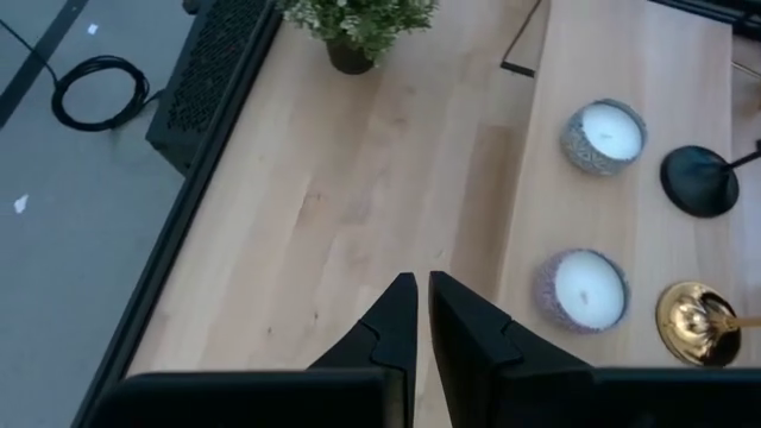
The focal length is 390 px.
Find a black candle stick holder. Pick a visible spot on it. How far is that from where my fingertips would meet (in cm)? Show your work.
Where the fingertips would meet: at (419, 285), depth ≈ 11.0 cm
Black candle stick holder: at (698, 177), depth ≈ 33.3 cm
Ahead = object depth − fingertip depth = 33.3 − 11.0 = 22.3 cm
Right of the fingertips ≈ 26.5 cm
Down from the fingertips ≈ -5.4 cm
Total distance = √(ahead² + right² + down²) = √(22.3² + 26.5² + (-5.4)²) = 35.1 cm
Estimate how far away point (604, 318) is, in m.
0.272
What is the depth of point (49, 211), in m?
1.248
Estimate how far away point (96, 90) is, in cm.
136.4
